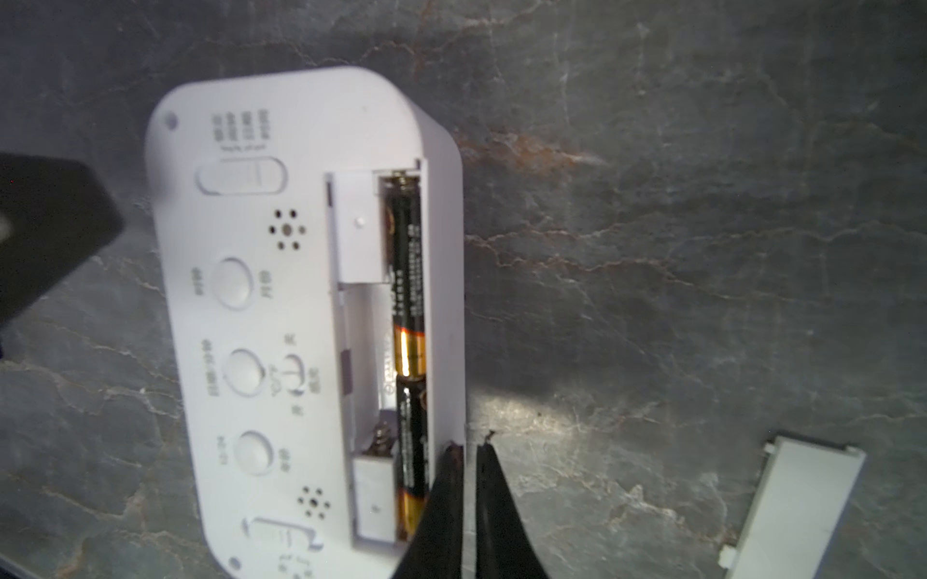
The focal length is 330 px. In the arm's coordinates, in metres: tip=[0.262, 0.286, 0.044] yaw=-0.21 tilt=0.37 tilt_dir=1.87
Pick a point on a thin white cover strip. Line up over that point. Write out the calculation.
Thin white cover strip: at (787, 501)
Going straight down, the gripper lands at: (483, 407)
Gap right in the image ≈ 0.103 m
Gap up in the image ≈ -0.020 m
Image right, in the arm's axes = (cos(yaw), sin(yaw)) = (cos(-0.21), sin(-0.21)) = (0.978, -0.208)
Image up, in the arm's axes = (-sin(yaw), cos(yaw)) = (0.208, 0.978)
Move = gap right × image right + gap up × image up = 0.103 × (0.978, -0.208) + (-0.020) × (0.208, 0.978) = (0.097, -0.041) m
Target = tip + move = (0.262, 0.286) + (0.097, -0.041) = (0.359, 0.245) m
Length of the move = √(0.097² + (-0.041)²) = 0.105 m
Lined up to begin with (within 0.02 m)? 0.105 ≥ 0.02, so no
